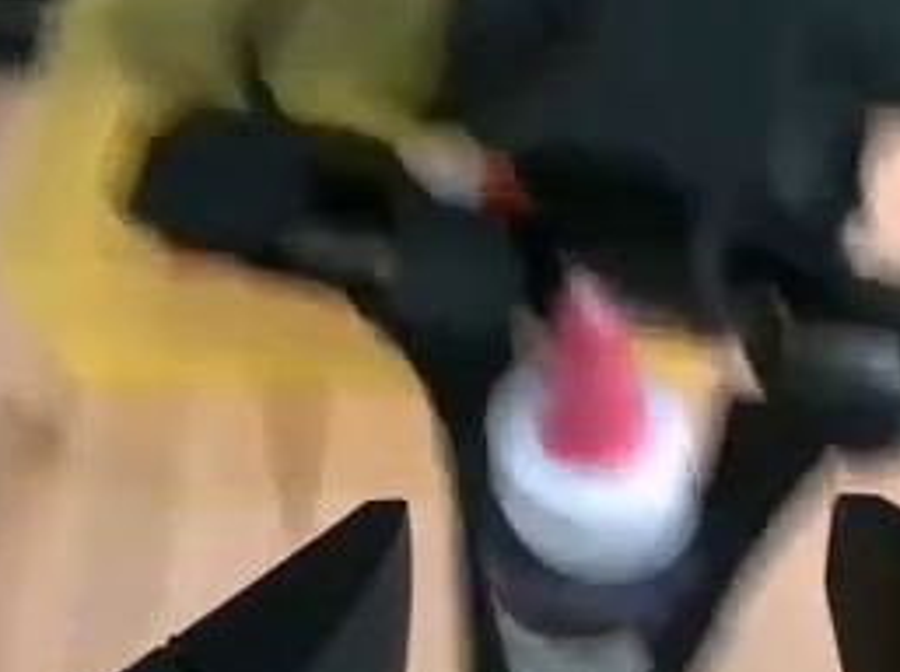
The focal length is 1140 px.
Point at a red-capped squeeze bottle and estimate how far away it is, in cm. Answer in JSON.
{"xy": [593, 456], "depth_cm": 14.7}
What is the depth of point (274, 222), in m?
0.186
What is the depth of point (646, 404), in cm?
14.9
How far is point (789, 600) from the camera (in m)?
0.390
